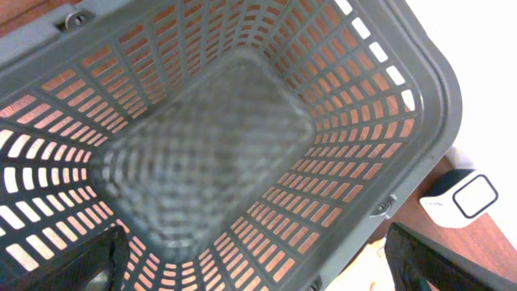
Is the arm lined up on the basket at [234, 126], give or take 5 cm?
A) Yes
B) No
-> B)
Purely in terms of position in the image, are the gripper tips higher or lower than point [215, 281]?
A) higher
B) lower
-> A)
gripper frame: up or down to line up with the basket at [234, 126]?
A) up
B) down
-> B)
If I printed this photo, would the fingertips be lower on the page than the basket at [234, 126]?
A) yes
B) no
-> A)
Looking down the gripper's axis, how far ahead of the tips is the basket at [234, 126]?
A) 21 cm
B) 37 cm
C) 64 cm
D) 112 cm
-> B)
